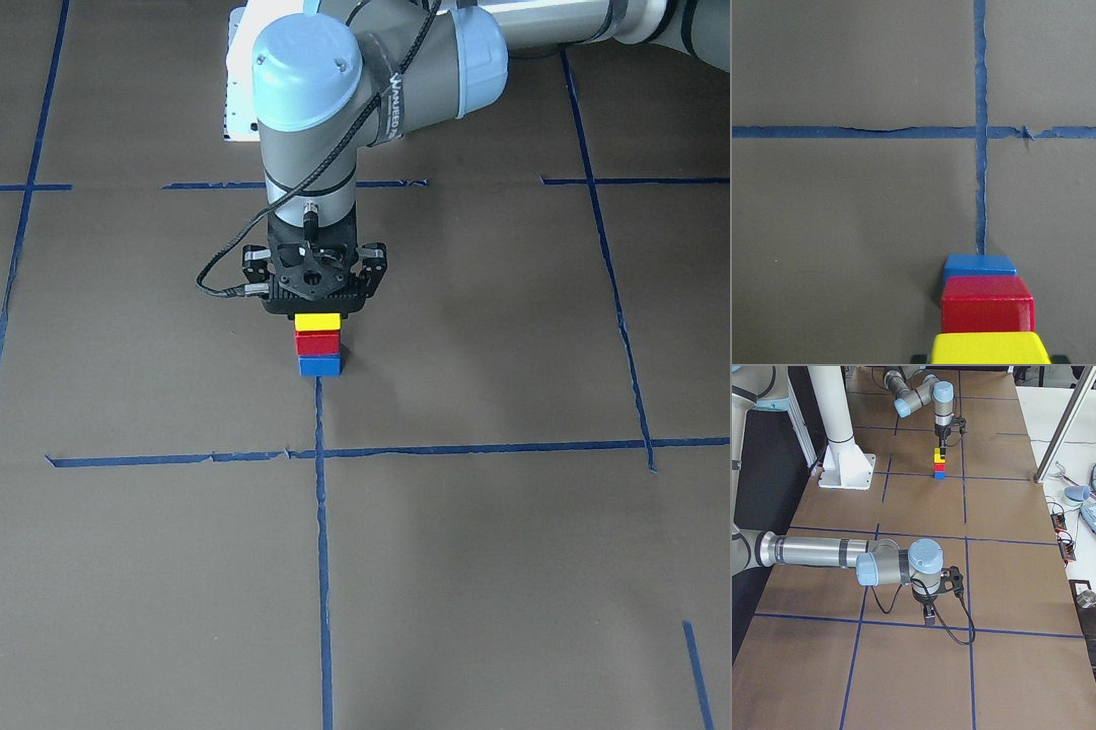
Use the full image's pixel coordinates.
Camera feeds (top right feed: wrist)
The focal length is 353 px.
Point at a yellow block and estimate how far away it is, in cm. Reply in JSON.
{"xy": [988, 349], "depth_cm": 15.2}
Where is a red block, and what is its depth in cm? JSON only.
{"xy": [988, 302], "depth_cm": 19.5}
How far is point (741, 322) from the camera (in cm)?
28.5
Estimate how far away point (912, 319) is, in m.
0.285
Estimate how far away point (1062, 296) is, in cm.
28.6
